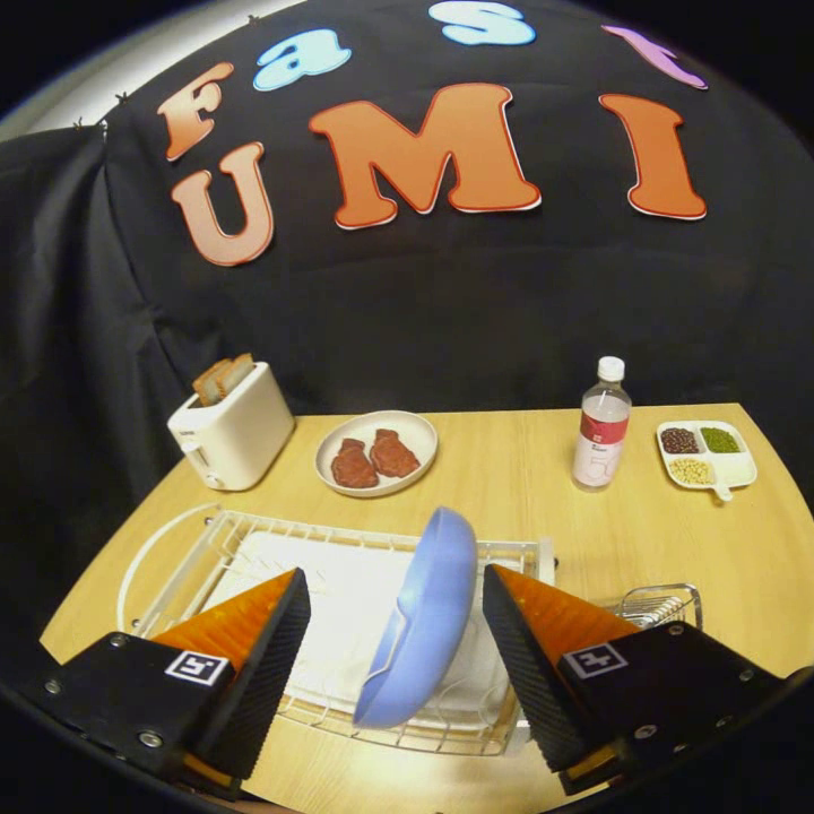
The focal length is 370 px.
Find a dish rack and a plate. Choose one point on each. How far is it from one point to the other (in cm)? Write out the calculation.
Dish rack: pixel (251, 546), depth: about 43.6 cm
Plate: pixel (392, 420), depth: about 61.2 cm
Difference across the image: about 26.6 cm
Depth difference = 61.2 - 43.6 = 17.6 cm
Total distance = sqrt(difference across the image^2 + depth difference^2) = sqrt(26.6^2 + 17.6^2) = 31.9 cm
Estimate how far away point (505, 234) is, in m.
0.49
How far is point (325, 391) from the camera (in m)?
0.83
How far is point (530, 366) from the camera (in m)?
0.63
